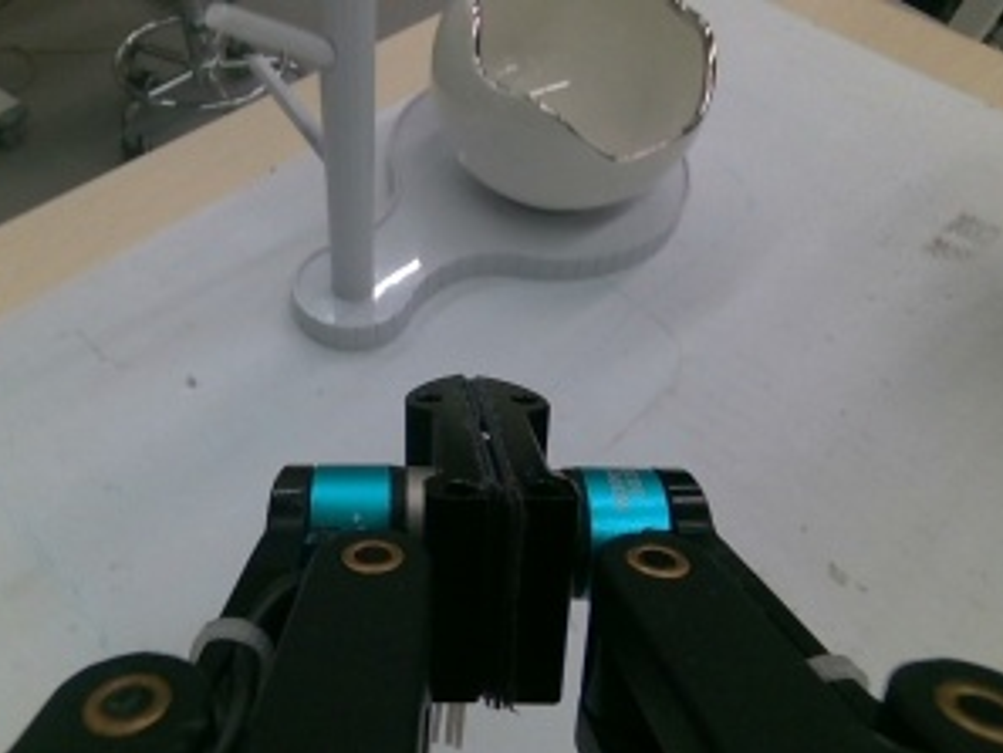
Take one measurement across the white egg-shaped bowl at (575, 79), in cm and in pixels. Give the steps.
Real size ≈ 12.8 cm
Edges: (437, 104), (707, 104)
Apparent size = 707 - 437 = 270 px
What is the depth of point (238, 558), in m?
0.288
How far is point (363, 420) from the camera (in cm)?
32.5
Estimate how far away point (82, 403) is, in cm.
32.4
